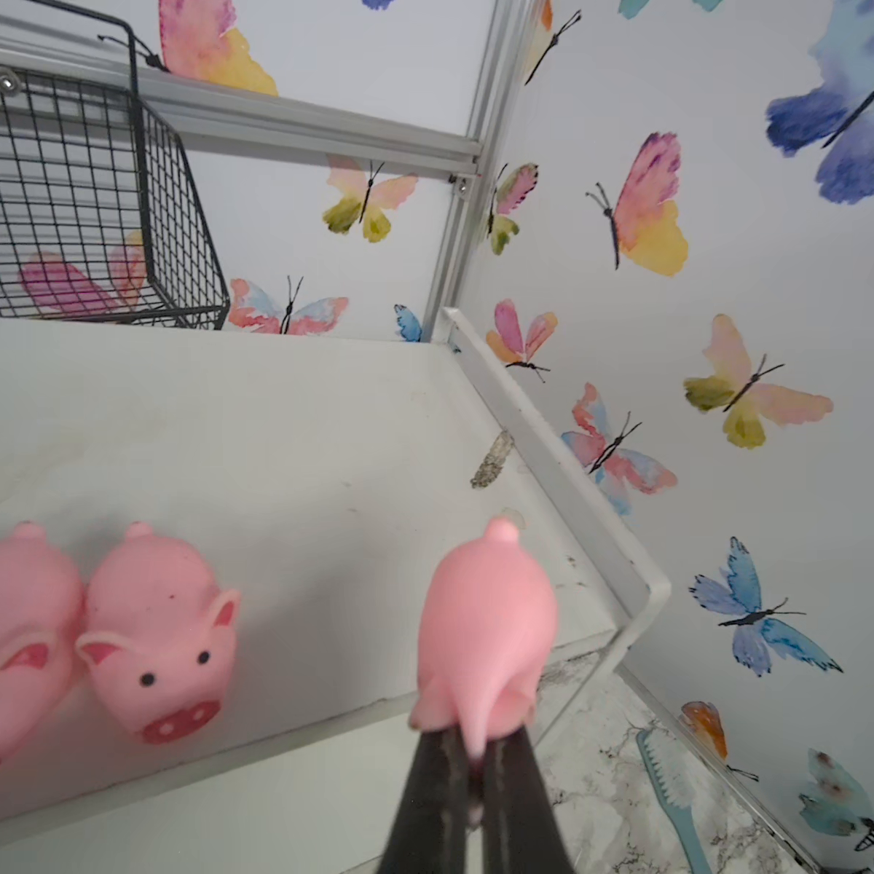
**Question:** Would you be wrong to say the pink pig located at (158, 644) is in neither the centre nor the left of the picture?
**Answer:** Yes

**Question:** Which side should I shove the pink pig from, left or right, so it slides out of the frame across the more distant side edge?
**Answer:** Left

